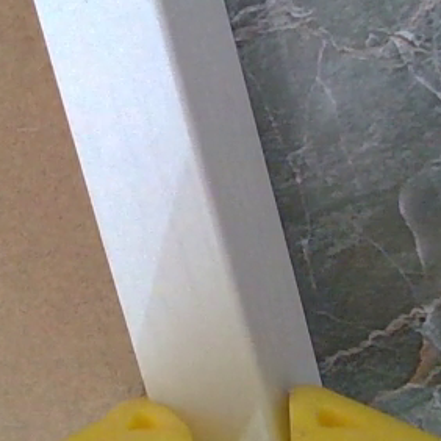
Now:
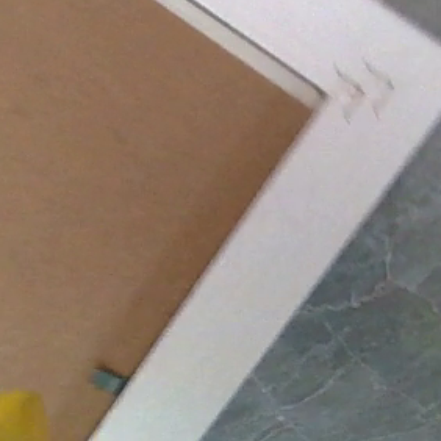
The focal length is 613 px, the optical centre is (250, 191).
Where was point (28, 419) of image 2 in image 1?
on the gripper
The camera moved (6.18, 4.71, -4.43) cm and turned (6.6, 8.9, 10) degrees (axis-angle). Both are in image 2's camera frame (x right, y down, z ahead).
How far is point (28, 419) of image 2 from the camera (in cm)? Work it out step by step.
Same point in image 1: it moves with the camera, so can't triangulate
Estimated depth ~ 8.8 cm
